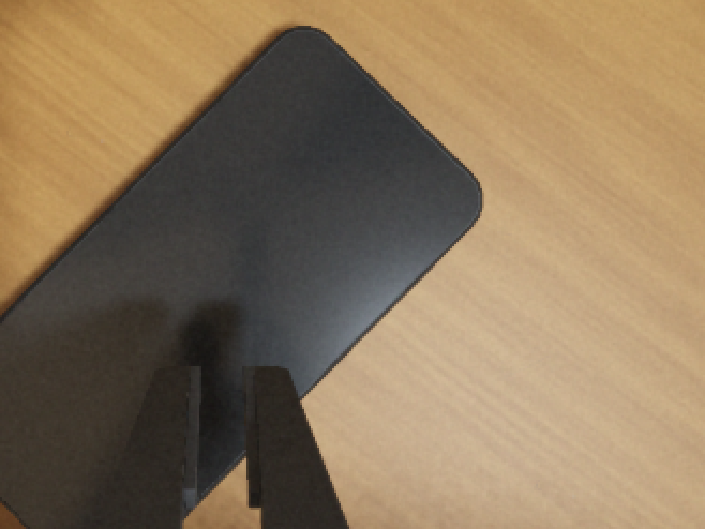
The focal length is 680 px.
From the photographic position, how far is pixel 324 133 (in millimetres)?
193

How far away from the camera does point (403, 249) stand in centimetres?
19.9

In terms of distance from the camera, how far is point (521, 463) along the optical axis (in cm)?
21.8

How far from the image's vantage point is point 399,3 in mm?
201

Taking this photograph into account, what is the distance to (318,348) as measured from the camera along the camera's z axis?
0.20 metres

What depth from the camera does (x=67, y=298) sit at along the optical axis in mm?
186

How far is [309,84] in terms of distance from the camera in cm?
19.1

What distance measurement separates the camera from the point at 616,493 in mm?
223
